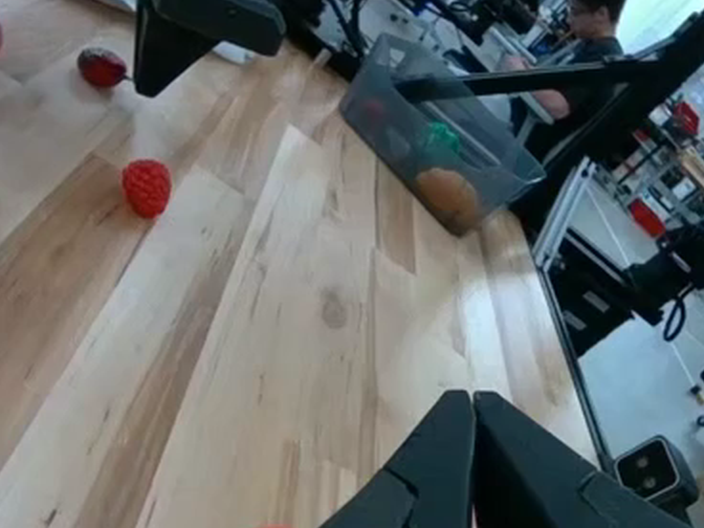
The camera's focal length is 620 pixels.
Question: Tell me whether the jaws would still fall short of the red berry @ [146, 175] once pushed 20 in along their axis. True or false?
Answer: False

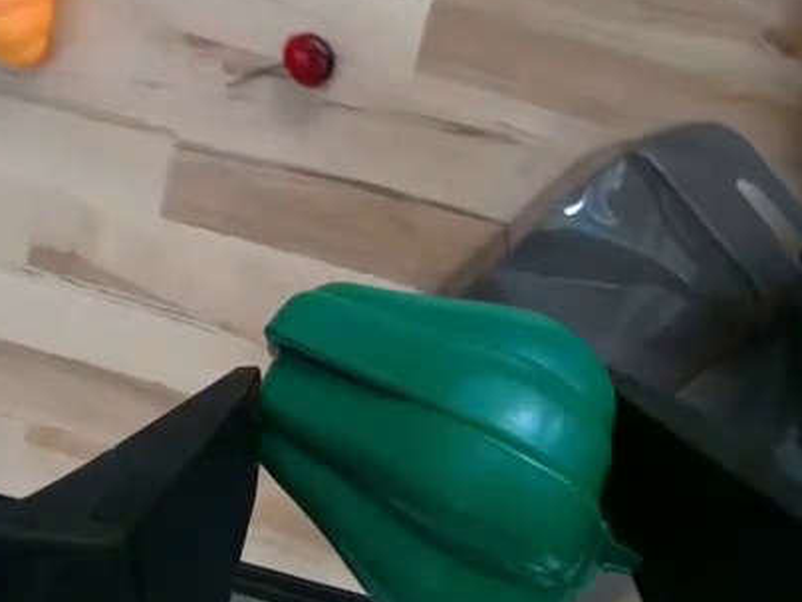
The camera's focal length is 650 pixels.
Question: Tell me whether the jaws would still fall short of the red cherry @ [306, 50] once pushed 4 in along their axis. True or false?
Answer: True

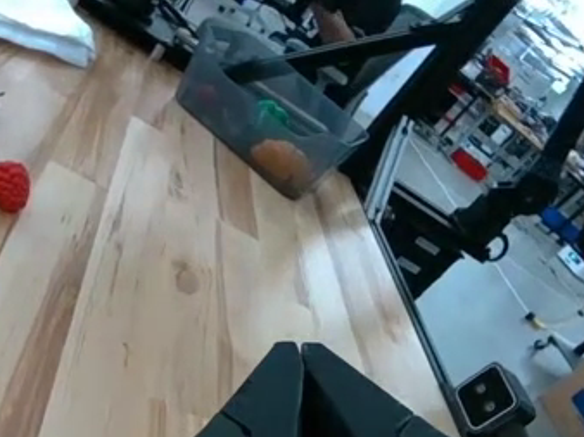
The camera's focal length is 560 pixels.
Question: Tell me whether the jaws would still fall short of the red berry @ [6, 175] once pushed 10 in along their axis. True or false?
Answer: False

